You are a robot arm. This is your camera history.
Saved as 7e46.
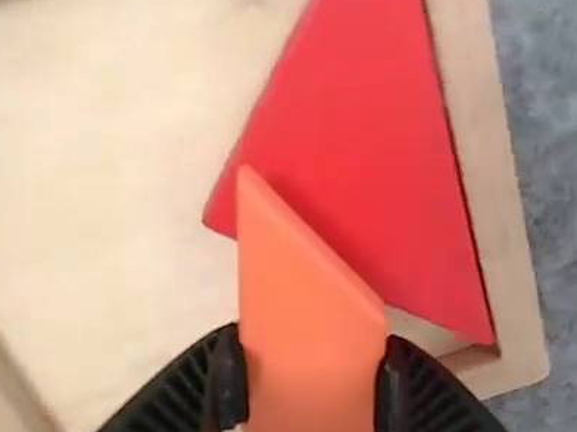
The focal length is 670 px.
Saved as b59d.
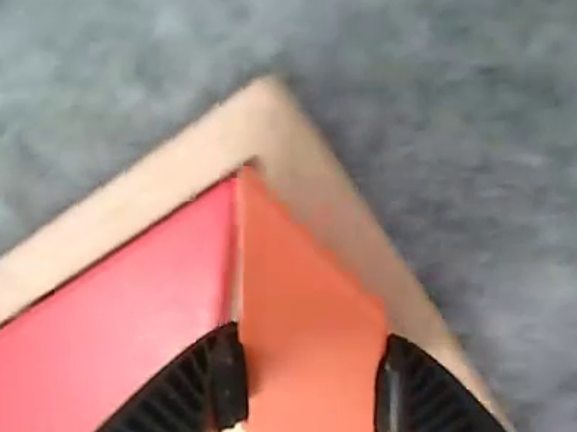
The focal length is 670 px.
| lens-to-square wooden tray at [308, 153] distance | 12.3 cm |
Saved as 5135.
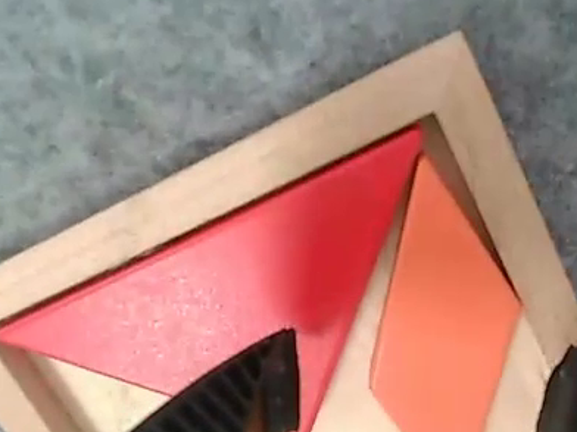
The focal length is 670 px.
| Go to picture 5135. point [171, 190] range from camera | 13.2 cm |
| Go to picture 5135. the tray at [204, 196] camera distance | 13.2 cm |
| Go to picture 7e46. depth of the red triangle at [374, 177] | 14.0 cm |
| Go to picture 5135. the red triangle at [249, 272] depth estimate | 13.4 cm |
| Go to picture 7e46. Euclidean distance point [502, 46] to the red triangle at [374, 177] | 3.6 cm |
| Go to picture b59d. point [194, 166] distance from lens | 12.7 cm |
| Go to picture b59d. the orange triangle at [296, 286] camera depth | 11.9 cm |
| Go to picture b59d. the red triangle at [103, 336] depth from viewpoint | 13.9 cm |
